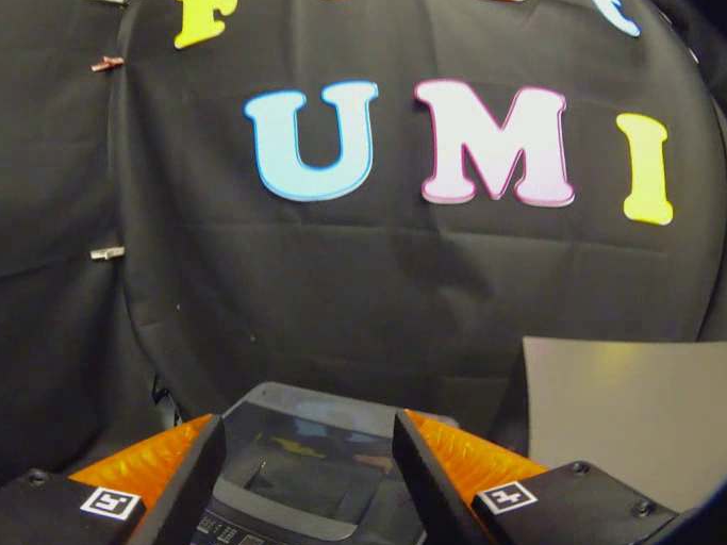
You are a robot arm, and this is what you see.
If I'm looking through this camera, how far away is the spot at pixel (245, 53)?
28.5 inches
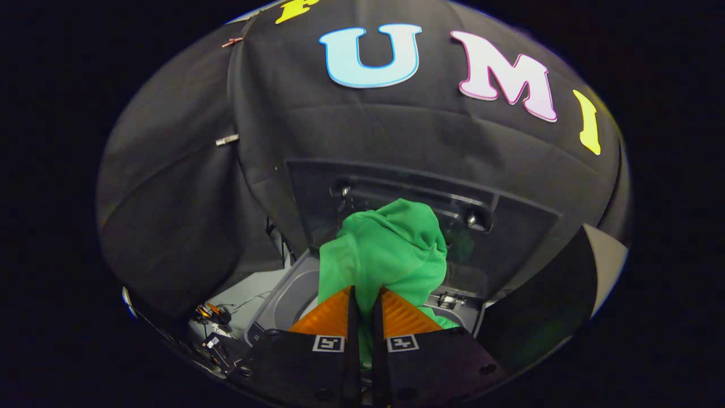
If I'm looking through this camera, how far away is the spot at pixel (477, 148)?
17.7 inches
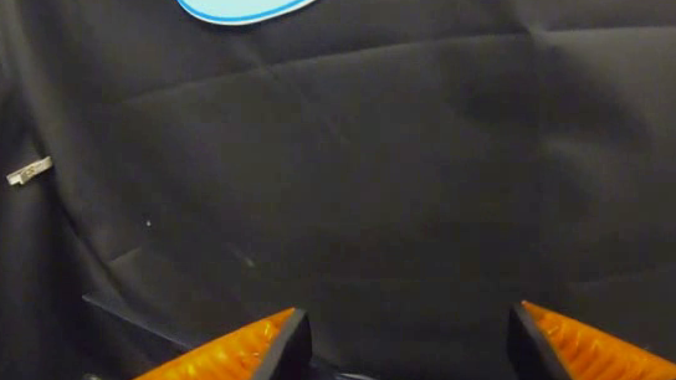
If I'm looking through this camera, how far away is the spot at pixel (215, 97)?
21.6 inches
